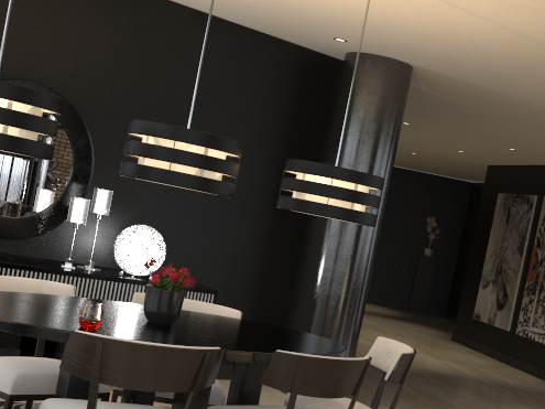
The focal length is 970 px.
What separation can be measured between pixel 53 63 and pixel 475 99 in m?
3.78

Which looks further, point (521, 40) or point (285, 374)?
point (521, 40)

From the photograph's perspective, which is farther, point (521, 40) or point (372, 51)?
point (372, 51)

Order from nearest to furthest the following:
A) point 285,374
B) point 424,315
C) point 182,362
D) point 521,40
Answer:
1. point 182,362
2. point 285,374
3. point 521,40
4. point 424,315

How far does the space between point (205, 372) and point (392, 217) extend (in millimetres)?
15274

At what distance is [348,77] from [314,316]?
1.89 m

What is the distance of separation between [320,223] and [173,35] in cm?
178

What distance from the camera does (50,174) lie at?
683 cm

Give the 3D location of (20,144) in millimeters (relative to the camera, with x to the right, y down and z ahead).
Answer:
(-979, -228, 3960)

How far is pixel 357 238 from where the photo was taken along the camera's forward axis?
7545 millimetres

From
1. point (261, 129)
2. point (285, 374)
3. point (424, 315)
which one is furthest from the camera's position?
point (424, 315)

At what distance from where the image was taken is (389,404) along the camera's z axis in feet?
26.3

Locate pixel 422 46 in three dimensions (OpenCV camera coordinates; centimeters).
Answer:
(106, -111, 687)

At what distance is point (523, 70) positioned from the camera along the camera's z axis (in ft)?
22.6

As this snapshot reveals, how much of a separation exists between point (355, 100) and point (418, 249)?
11695 mm

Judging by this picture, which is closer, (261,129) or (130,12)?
(130,12)

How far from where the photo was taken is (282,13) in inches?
268

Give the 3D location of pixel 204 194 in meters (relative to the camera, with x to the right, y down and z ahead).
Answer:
(-0.51, -0.07, 7.53)

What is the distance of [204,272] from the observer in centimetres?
760

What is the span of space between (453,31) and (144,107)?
7.65 feet

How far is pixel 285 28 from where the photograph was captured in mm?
7303

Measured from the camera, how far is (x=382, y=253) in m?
19.0

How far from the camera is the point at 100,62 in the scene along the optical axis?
6972mm
